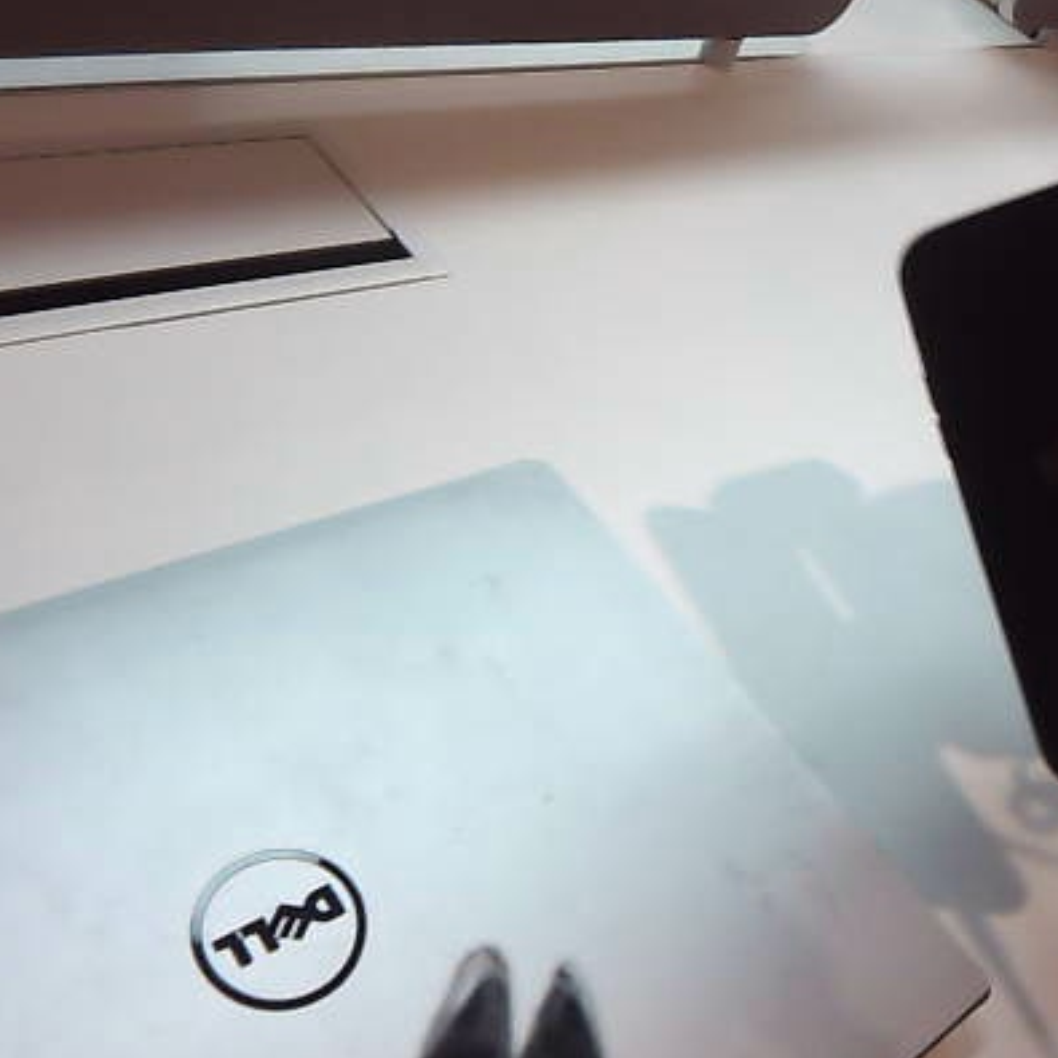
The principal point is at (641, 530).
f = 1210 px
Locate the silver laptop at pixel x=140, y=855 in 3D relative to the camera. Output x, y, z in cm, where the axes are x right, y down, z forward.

(-11.9, 7.7, 29.1)

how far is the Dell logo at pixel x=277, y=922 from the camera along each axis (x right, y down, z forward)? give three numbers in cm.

(-8.7, 9.3, 29.0)

